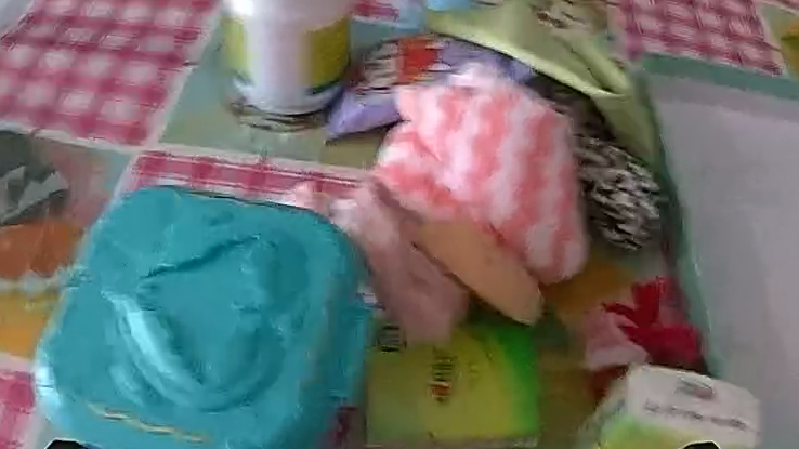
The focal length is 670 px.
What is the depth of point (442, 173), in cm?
26.6
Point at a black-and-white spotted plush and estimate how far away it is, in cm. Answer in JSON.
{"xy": [619, 189], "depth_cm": 25.2}
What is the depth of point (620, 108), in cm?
26.2
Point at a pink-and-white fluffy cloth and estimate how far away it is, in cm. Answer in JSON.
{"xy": [490, 174], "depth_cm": 23.6}
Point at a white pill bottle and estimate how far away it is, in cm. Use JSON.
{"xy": [288, 1], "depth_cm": 26.7}
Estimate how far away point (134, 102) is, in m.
0.32
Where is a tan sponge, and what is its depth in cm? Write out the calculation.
Pixel: (484, 265)
Opposite edges: (429, 217), (540, 314)
Size in the image = sqrt((540 - 429)^2 + (314 - 217)^2) = 147 px
Physical size ≈ 5.1 cm
Depth = focal length * physical size / size in the image = 670 * 5.1 / 147 = 23.2 cm
